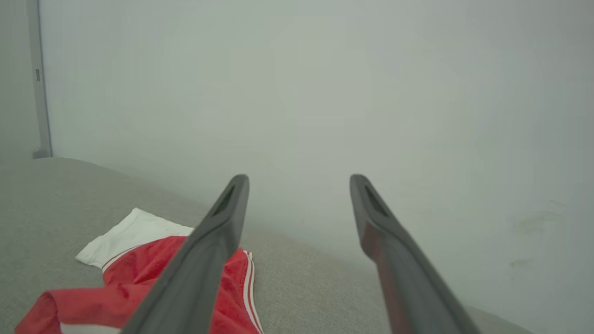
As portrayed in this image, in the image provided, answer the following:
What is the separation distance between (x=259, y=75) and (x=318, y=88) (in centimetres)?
14.7

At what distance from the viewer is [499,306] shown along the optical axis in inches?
22.00

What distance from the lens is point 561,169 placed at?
46.4cm

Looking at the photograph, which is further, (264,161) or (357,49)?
(264,161)

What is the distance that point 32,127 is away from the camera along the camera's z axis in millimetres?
858

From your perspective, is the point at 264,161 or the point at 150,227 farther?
the point at 264,161

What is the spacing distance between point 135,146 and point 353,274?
74.0 centimetres

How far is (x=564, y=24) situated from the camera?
413mm

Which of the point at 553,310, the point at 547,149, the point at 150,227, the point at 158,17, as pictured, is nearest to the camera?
the point at 150,227

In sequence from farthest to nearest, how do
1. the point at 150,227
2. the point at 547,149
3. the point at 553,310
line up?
the point at 553,310 → the point at 547,149 → the point at 150,227

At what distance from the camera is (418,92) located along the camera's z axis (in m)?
0.512

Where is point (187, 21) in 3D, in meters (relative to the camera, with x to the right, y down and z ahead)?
(-0.276, -0.368, 0.632)

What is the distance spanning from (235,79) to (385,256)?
0.631 m

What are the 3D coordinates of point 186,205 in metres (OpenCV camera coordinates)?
(-0.226, 0.078, 0.516)

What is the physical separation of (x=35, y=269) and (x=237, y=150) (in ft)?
1.467

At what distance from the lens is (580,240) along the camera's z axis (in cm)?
47.9

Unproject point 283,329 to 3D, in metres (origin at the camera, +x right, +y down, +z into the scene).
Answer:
(-0.015, 0.186, 0.288)

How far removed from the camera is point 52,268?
294 mm

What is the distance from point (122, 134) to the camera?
0.791m

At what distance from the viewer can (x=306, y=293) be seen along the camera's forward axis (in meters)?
0.347

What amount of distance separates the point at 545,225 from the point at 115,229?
2.585 feet

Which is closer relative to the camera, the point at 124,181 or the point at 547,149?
the point at 547,149

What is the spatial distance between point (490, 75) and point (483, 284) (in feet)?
1.479
